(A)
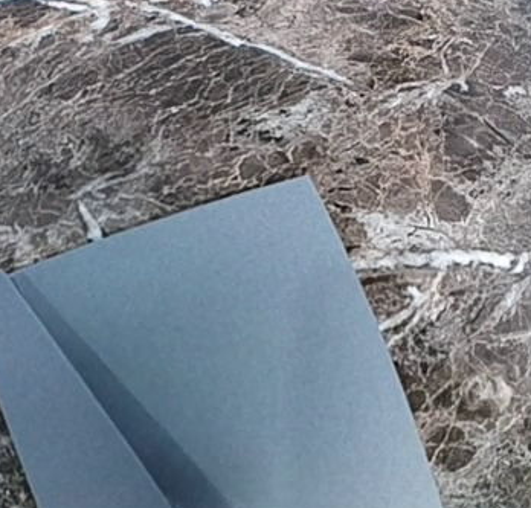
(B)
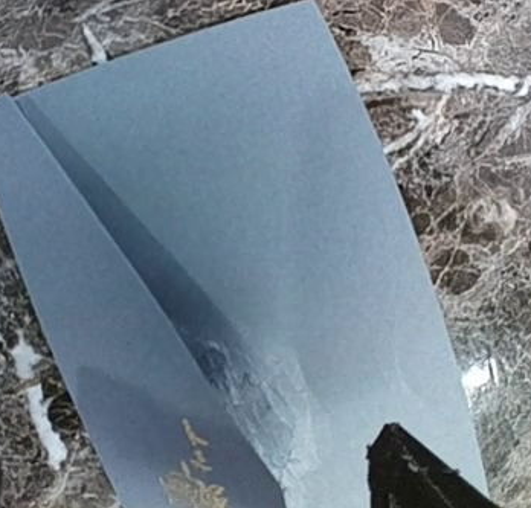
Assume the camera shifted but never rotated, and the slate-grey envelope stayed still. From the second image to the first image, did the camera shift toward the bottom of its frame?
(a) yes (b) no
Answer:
b
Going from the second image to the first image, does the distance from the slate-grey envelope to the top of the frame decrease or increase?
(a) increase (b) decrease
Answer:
a
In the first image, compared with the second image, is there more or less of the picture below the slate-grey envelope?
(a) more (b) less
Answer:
b
